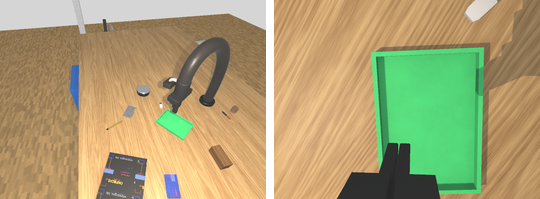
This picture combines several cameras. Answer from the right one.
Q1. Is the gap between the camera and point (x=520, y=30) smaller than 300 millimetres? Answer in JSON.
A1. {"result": true}

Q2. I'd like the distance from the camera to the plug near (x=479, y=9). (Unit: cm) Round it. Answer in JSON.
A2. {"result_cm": 22}

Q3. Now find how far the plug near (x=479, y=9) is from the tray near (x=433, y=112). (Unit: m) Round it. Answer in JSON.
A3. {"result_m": 0.12}

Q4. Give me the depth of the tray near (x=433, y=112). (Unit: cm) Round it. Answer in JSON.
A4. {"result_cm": 25}

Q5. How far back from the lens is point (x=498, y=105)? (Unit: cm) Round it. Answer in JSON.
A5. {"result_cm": 25}

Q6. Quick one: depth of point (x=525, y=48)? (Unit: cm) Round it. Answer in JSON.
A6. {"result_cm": 24}

